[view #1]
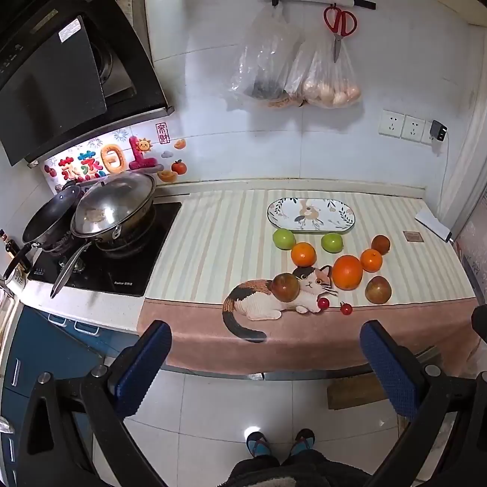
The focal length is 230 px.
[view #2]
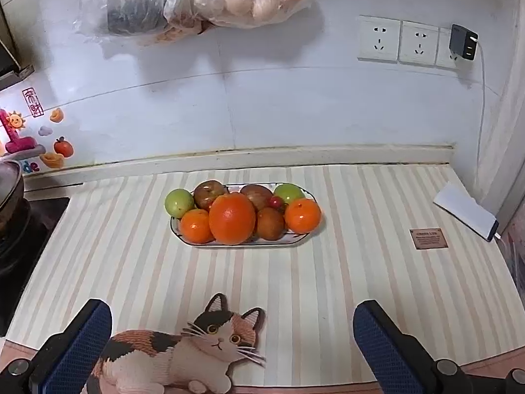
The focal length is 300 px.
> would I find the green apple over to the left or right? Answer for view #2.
left
